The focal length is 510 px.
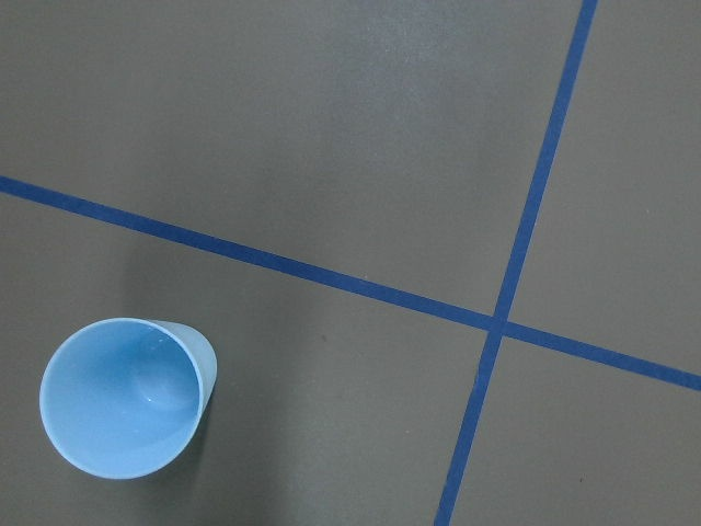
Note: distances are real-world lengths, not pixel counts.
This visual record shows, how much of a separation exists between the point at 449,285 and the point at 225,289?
147 millimetres

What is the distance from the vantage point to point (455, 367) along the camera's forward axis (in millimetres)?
334

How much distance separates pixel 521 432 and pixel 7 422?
333mm

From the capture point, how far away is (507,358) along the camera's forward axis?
0.34 metres

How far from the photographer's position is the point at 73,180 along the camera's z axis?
1.058ft

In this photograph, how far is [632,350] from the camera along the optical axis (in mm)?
340

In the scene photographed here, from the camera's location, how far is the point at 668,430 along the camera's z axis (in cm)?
34.1

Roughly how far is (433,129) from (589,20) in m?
0.13

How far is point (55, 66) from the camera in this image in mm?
323

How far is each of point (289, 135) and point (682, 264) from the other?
27.9 cm

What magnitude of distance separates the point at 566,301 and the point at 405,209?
0.12 metres

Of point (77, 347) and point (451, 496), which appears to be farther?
point (451, 496)

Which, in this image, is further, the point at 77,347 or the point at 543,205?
the point at 543,205

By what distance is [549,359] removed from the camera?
1.106 feet

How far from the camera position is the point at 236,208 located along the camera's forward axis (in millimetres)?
328

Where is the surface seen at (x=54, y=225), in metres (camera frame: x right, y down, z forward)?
(-0.189, -0.023, 0.321)

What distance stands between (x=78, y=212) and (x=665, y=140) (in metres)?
0.39

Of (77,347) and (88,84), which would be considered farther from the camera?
(88,84)

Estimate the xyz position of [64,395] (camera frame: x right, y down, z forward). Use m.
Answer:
(-0.145, 0.067, 0.254)

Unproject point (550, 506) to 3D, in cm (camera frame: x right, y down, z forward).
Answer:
(13.3, 16.4, 33.6)

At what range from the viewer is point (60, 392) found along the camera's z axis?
25.1cm
